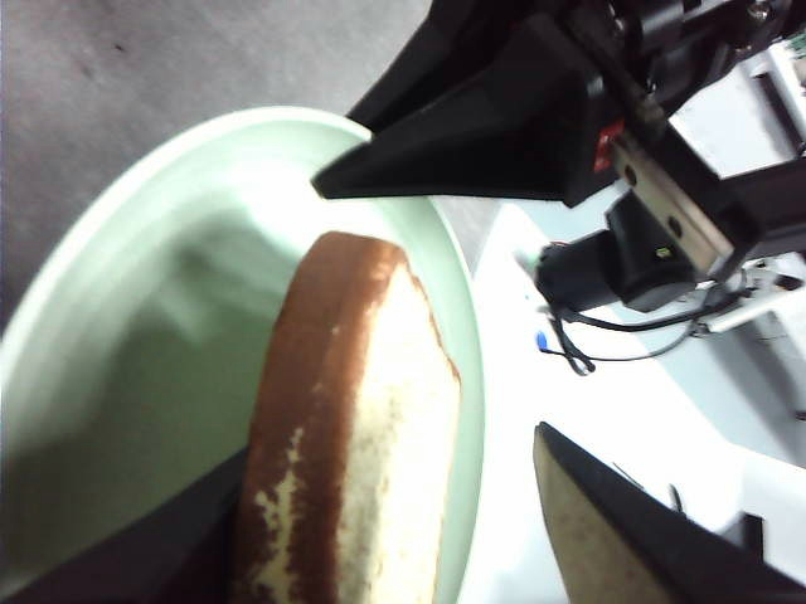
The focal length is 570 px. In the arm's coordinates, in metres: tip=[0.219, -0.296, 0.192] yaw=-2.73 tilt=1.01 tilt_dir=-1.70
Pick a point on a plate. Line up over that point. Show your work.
Plate: at (150, 315)
Going straight down, the gripper lands at: (417, 439)
Error right in the picture: about -0.049 m
Error up in the picture: about 0.031 m
Picture right, in the arm's axes = (cos(yaw), sin(yaw)) = (cos(-2.73), sin(-2.73)) = (-0.916, -0.400)
Picture up, in the arm's axes = (-sin(yaw), cos(yaw)) = (0.400, -0.916)
Move = error right * picture right + error up * picture up = -0.049 * (-0.916, -0.400) + 0.031 * (0.400, -0.916) = (0.057, -0.009) m
Goal = tip + move = (0.219, -0.296) + (0.057, -0.009) = (0.276, -0.305) m
Distance to move = sqrt(0.057^2 + (-0.009)^2) = 0.058 m
Lined up before moving (within 0.02 m)? 0.058 >= 0.02, so no
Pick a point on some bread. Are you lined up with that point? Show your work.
Bread: at (351, 427)
Going straight down, the gripper lands at: (417, 439)
Error right in the picture: about -0.032 m
Error up in the picture: about -0.007 m (as if seen from straight overhead; perspective puts the point's pixel above the landing spot)
Picture right, in the arm's axes = (cos(yaw), sin(yaw)) = (cos(-2.73), sin(-2.73)) = (-0.916, -0.400)
Picture up, in the arm's axes = (-sin(yaw), cos(yaw)) = (0.400, -0.916)
Move = error right * picture right + error up * picture up = -0.032 * (-0.916, -0.400) + (-0.007) * (0.400, -0.916) = (0.027, 0.019) m
Goal = tip + move = (0.219, -0.296) + (0.027, 0.019) = (0.246, -0.277) m
Distance to move = sqrt(0.027^2 + 0.019^2) = 0.033 m
Lined up (within 0.02 m)? 0.033 >= 0.02, so no
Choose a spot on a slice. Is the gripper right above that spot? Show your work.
Slice: at (391, 453)
Going straight down, the gripper lands at: (417, 439)
Error right in the picture: about -0.019 m
Error up in the picture: about -0.008 m
Picture right, in the arm's axes = (cos(yaw), sin(yaw)) = (cos(-2.73), sin(-2.73)) = (-0.916, -0.400)
Picture up, in the arm's axes = (-sin(yaw), cos(yaw)) = (0.400, -0.916)
Move = error right * picture right + error up * picture up = -0.019 * (-0.916, -0.400) + (-0.008) * (0.400, -0.916) = (0.014, 0.015) m
Goal = tip + move = (0.219, -0.296) + (0.014, 0.015) = (0.233, -0.281) m
Distance to move = sqrt(0.014^2 + 0.015^2) = 0.021 m
Lined up (within 0.02 m)? 0.021 >= 0.02, so no
